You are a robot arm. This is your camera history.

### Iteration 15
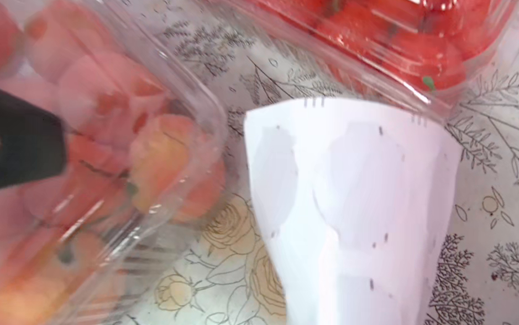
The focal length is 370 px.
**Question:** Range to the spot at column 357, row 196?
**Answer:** 2.7 in

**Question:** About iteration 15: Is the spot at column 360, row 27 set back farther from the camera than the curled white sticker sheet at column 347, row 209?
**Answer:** Yes


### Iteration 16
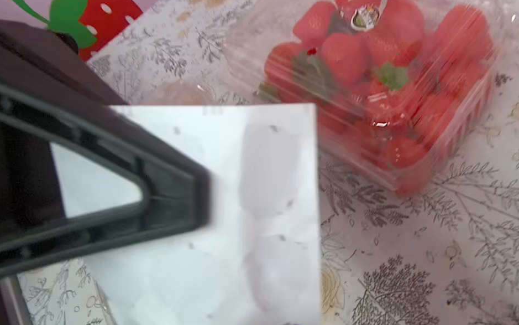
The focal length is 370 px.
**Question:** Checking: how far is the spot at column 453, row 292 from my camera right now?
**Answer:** 8.3 in

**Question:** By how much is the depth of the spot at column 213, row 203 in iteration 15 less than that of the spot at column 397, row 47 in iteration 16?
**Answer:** 2.9 in

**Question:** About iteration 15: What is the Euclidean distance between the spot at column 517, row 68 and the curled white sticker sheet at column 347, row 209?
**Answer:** 6.5 in

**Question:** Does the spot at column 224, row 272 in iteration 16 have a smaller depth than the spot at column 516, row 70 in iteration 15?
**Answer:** Yes

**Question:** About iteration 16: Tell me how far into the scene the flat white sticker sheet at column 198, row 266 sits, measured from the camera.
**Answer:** 4.3 in

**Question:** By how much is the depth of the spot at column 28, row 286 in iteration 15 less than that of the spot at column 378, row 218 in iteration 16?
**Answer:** 3.9 in

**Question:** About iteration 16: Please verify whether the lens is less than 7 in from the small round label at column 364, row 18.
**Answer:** No

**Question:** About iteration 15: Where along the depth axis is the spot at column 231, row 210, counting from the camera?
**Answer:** 7.9 in

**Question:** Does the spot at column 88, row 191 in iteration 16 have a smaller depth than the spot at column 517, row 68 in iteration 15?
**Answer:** Yes

